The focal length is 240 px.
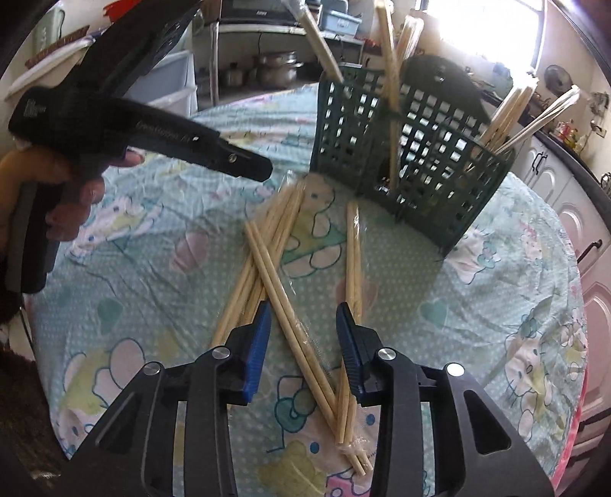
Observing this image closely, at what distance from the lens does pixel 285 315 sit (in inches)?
5.49

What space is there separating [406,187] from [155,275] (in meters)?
0.220

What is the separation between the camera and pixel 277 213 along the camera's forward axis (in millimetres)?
199

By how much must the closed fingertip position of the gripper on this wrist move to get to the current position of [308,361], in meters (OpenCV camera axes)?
(0.002, 0.027, -0.004)

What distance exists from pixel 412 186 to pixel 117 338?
0.863 ft

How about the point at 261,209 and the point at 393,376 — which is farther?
the point at 261,209

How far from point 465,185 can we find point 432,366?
0.137 metres

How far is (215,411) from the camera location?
5.0cm

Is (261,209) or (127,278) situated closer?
(127,278)

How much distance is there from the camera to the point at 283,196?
0.213 m

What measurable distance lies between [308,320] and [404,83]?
24.2cm

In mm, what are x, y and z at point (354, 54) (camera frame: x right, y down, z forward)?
(357, -1390, 1190)

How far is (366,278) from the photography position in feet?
0.546

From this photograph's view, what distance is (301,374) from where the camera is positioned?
0.400 ft

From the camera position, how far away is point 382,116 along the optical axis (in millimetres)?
162

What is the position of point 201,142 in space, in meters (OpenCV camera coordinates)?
(-0.053, -0.057, 0.105)

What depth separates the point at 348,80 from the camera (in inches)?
7.67

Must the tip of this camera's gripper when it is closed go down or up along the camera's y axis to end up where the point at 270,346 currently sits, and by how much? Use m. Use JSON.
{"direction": "down", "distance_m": 0.020}

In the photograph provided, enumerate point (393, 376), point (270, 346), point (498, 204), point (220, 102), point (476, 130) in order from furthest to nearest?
point (220, 102) > point (498, 204) > point (476, 130) > point (270, 346) > point (393, 376)

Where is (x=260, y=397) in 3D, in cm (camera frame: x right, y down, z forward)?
(-2.4, 8.2, 11.1)

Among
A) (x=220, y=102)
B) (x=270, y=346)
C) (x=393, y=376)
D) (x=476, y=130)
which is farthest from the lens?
(x=220, y=102)

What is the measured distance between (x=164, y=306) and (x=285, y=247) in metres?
0.099

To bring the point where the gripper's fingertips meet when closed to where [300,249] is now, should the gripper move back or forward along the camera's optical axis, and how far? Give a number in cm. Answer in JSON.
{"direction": "forward", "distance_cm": 4.8}

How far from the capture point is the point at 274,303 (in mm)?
143

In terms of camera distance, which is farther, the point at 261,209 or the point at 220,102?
the point at 220,102

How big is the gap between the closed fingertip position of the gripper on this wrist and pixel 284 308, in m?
0.018

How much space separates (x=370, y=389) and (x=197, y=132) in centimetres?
13.4
